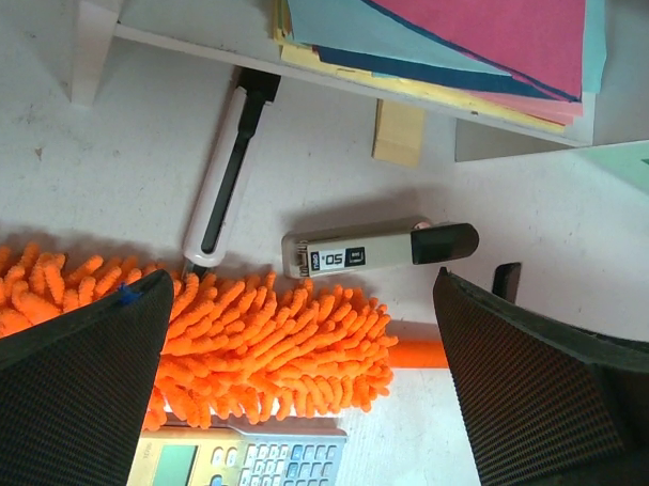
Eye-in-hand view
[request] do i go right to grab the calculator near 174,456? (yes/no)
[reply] No
